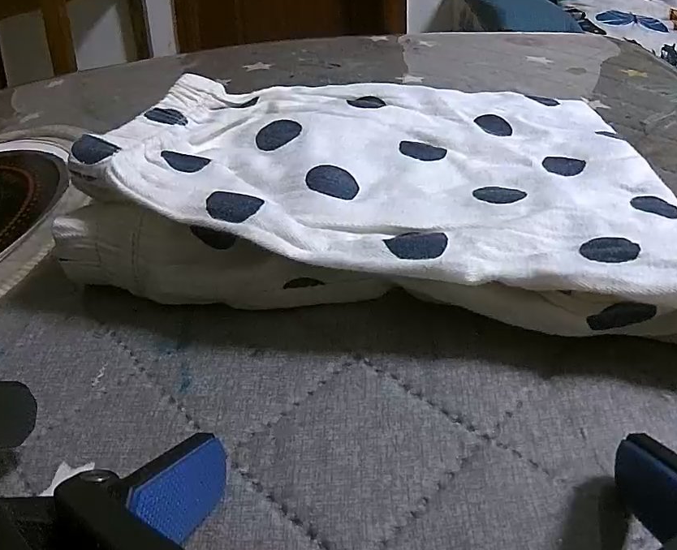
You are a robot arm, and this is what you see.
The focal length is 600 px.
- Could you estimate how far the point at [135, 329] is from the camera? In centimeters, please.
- That's 20.9 centimeters.
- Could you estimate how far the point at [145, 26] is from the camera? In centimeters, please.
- That's 207.1 centimeters.
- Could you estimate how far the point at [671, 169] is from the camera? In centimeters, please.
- That's 28.6 centimeters.
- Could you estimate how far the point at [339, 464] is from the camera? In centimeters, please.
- That's 15.3 centimeters.
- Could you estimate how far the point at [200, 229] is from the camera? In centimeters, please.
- That's 19.6 centimeters.
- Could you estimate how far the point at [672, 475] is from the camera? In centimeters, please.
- That's 9.9 centimeters.
